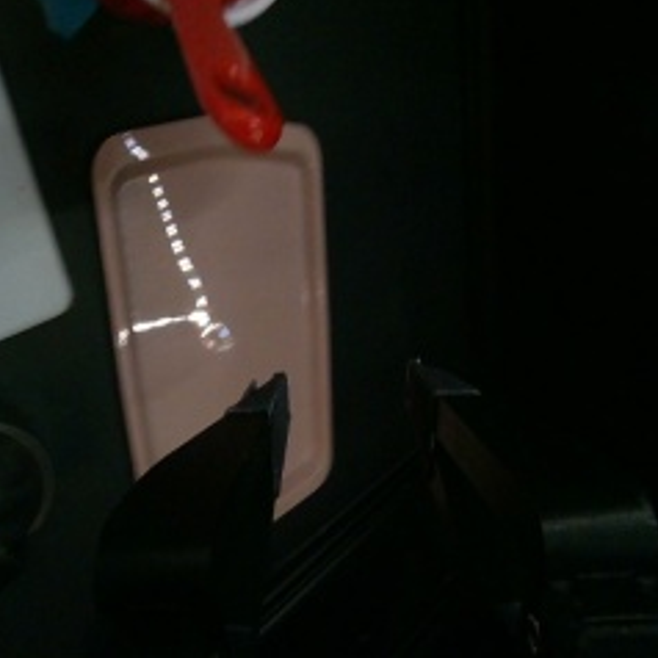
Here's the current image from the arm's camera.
What's the spatial distance between the spot at (117, 377) and the spot at (449, 211)?
A: 0.290 meters B: 0.138 meters C: 0.200 meters
A
what is distance of the spot at (125, 584) to the camera
A: 0.151 meters B: 0.726 meters C: 0.331 meters D: 0.069 meters
D
Is the spot at (446, 62) nearer the camera than the spot at (272, 203) is?
A: No B: Yes
A
